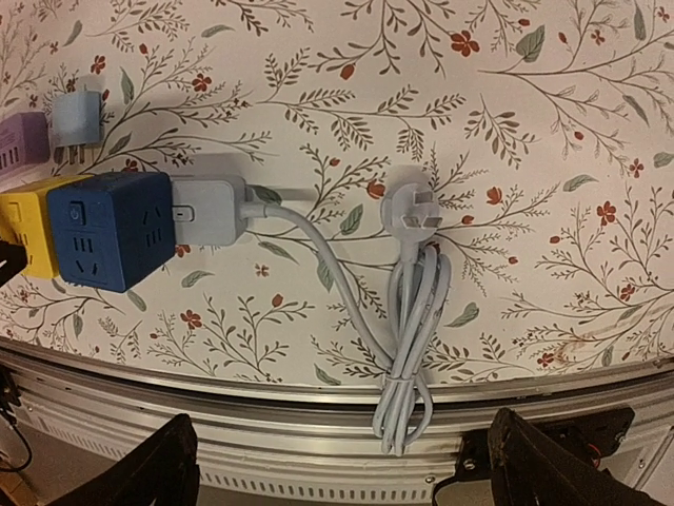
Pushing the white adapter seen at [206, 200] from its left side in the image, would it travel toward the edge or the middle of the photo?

the middle

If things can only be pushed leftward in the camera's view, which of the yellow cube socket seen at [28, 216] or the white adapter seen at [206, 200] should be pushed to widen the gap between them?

the yellow cube socket

